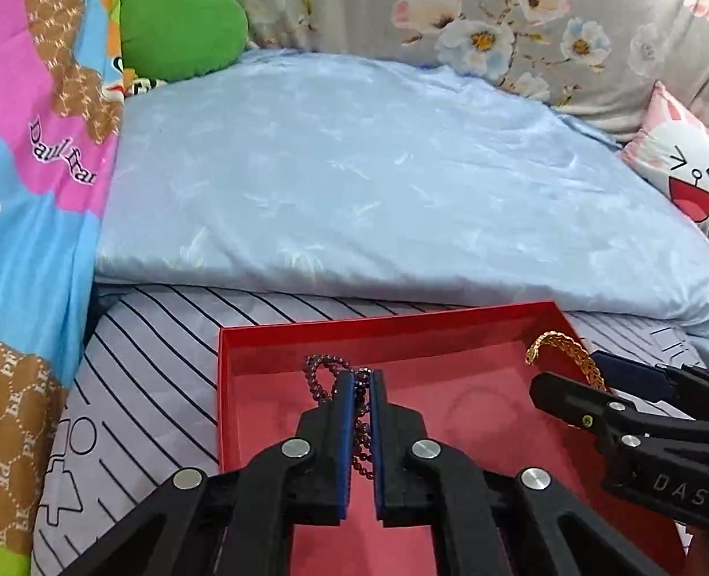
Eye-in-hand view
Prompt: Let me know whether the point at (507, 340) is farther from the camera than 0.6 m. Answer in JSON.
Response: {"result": false}

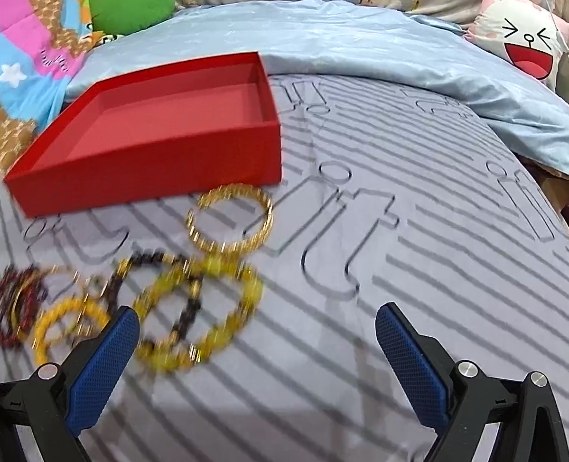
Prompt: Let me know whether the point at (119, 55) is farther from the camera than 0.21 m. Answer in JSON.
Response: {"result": true}

